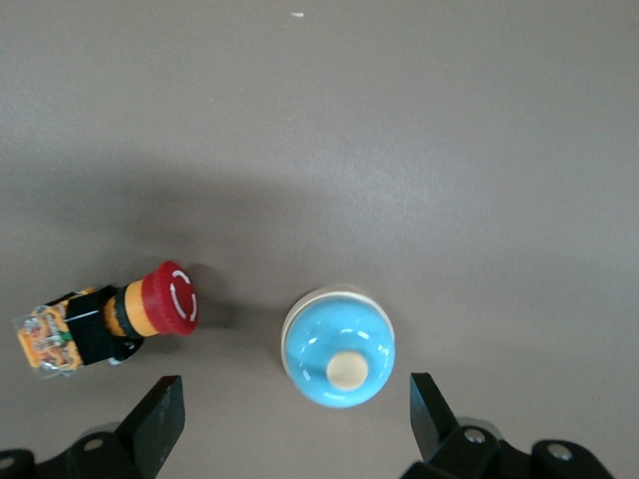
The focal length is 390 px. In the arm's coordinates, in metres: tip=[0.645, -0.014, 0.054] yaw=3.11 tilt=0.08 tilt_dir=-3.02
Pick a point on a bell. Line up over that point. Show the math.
Bell: at (336, 346)
Spot straight below the gripper: (294, 354)
Error right in the image ≈ 0.021 m
Error up in the image ≈ 0.005 m
Image right, in the arm's axes = (cos(yaw), sin(yaw)) = (cos(3.11), sin(3.11)) = (-1.000, 0.032)
Image up, in the arm's axes = (-sin(yaw), cos(yaw)) = (-0.032, -1.000)
Move = error right · image right + error up · image up = 0.021 · (-1.000, 0.032) + 0.005 · (-0.032, -1.000) = (-0.021, -0.004) m
Target = tip + move = (0.645, -0.014) + (-0.021, -0.004) = (0.624, -0.018) m
Length of the move = √((-0.021)² + (-0.004)²) = 0.021 m
Lined up already (within 0.02 m)? 0.021 ≥ 0.02, so no
